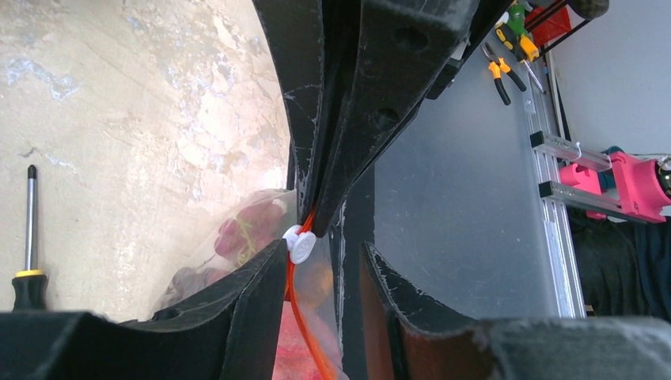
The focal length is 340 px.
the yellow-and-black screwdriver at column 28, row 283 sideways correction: left 24.9 cm
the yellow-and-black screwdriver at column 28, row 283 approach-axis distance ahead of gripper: 4.9 cm
